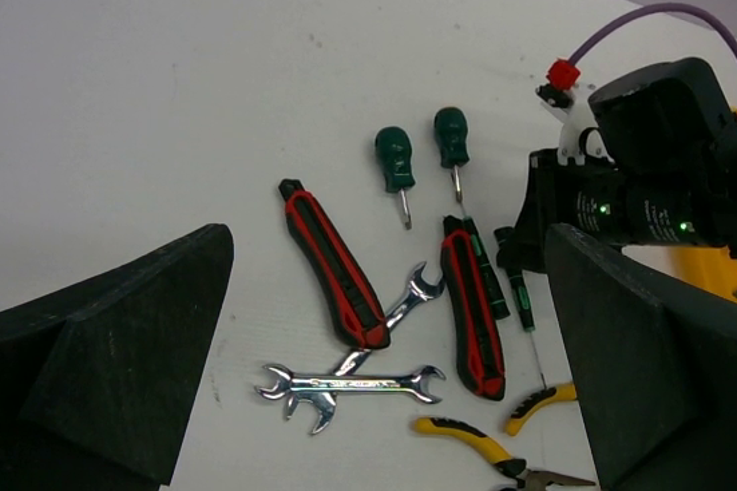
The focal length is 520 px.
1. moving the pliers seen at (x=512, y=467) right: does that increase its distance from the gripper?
Yes
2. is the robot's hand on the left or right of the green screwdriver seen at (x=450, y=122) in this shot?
Left
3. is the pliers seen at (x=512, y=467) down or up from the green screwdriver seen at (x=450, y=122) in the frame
Down
